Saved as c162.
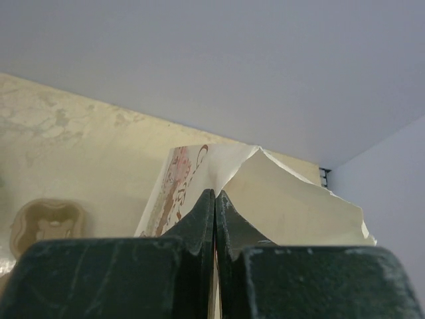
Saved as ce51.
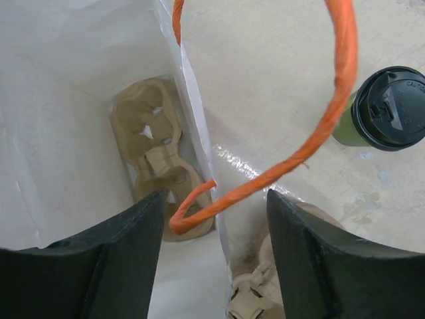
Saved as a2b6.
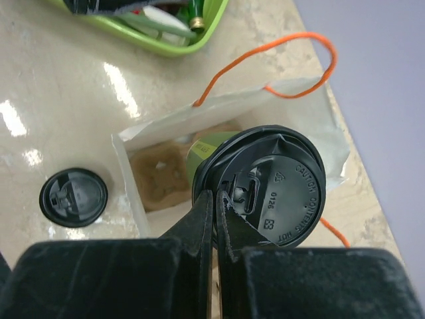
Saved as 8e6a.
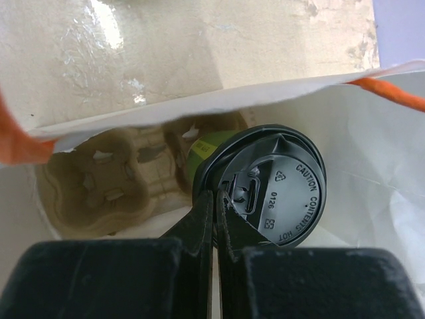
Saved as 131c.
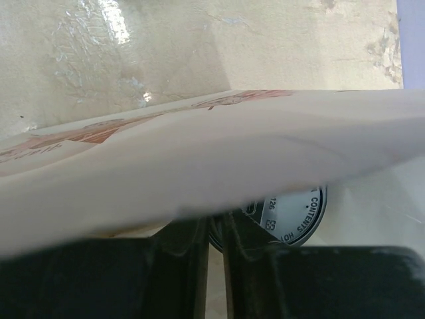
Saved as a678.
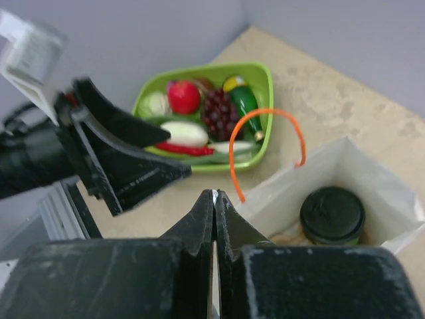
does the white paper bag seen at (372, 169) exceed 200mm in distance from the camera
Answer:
yes
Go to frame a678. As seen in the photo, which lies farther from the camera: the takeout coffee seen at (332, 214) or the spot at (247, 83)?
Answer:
the spot at (247, 83)
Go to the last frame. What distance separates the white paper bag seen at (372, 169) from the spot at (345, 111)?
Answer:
344mm
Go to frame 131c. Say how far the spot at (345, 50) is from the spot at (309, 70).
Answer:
60mm
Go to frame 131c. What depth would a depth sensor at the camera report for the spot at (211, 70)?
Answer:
284mm
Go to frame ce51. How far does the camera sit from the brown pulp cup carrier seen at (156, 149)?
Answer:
329mm
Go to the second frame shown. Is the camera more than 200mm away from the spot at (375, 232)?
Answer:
yes
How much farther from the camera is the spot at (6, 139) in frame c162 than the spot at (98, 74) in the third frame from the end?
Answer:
241mm
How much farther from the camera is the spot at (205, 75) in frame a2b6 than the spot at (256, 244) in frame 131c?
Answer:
430mm
